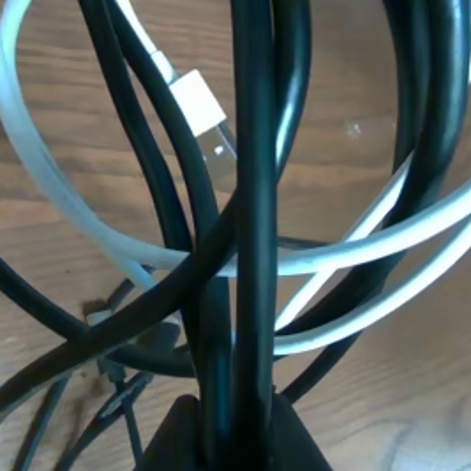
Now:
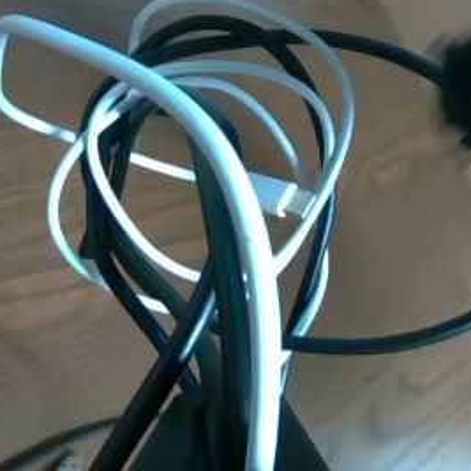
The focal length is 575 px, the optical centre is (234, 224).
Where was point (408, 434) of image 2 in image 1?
out of view
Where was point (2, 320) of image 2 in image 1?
[106, 191]
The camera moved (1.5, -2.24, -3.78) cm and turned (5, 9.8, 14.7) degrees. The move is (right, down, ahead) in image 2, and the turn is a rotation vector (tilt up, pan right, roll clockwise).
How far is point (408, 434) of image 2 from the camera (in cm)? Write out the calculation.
In image 1: out of view, so can't triangulate
Depth ~ 54.3 cm
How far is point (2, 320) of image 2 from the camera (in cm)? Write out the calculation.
In image 1: (106, 191)
Lens distortion: small
Corrected for the turn = (106, 191) rotated by (-5, -9.8, -14.7) degrees = (0, 289)
Shift in y = 289 - 320 = -31 px
Pixels from centre = 289 - 224 = 65 px
Depth = (focal length * move down - pixels from centre * move ahead) / shift = (575 * (-2.24) - 65 * (-3.78)) / (-31) = (-1288 - (-245.7)) / (-31) = -1042.3 / (-31) = 33.6 cm
